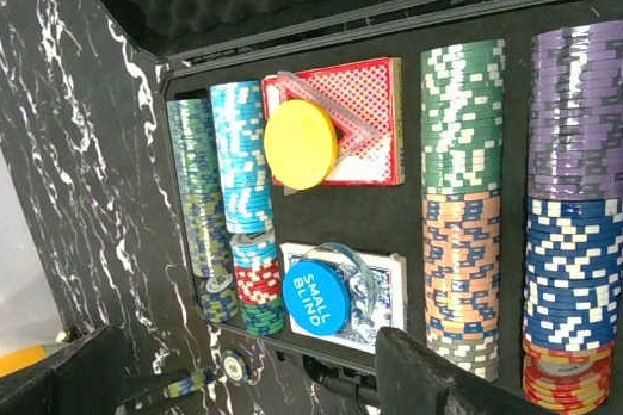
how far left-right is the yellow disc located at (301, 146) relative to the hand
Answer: Right by 2.5 cm
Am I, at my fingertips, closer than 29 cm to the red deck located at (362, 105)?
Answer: Yes
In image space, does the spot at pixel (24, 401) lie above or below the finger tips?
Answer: Below
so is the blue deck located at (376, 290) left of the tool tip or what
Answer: No
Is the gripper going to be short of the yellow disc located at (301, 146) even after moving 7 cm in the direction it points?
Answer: Yes
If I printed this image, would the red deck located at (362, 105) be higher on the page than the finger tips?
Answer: Yes
